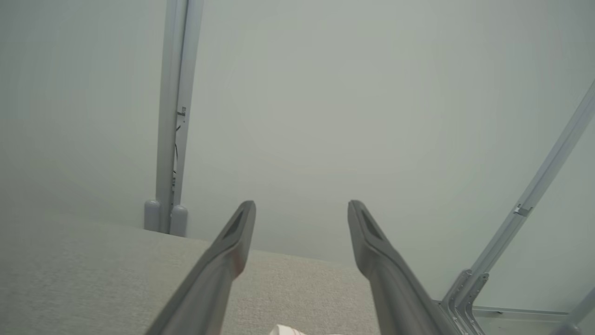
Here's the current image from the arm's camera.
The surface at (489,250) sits 71.4 cm from the camera.
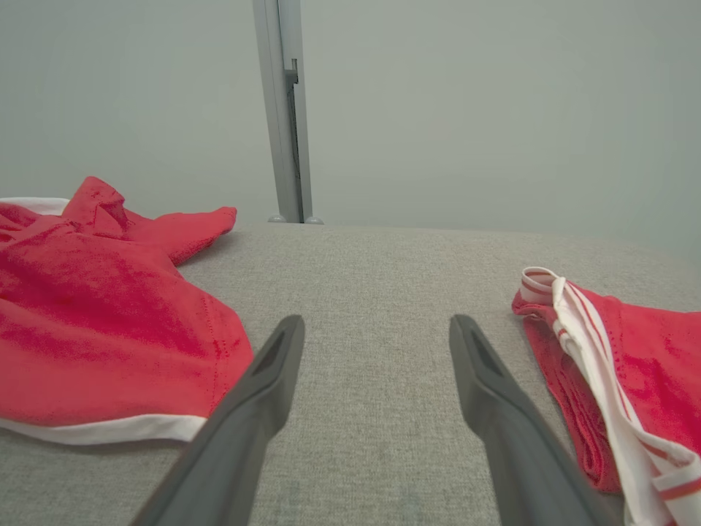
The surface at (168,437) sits 15.2 cm from the camera.
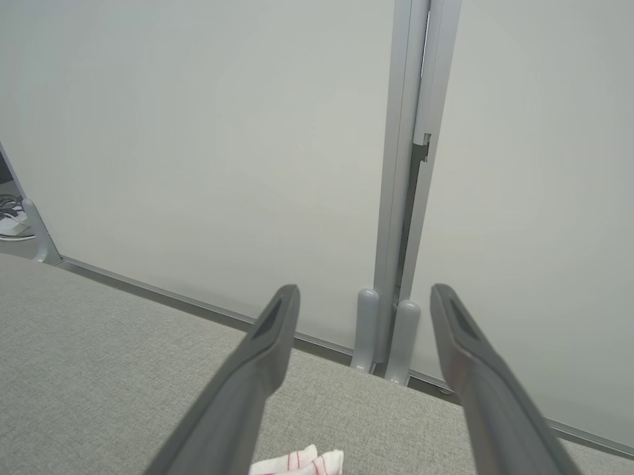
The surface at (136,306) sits 35.8 cm from the camera.
